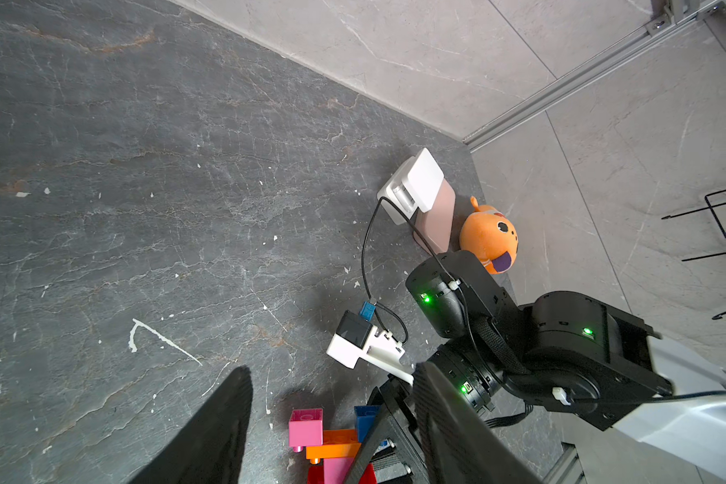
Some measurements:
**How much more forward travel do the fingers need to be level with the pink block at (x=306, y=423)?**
3.2 in more.

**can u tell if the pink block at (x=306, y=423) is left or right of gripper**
Left, as far as I can tell.

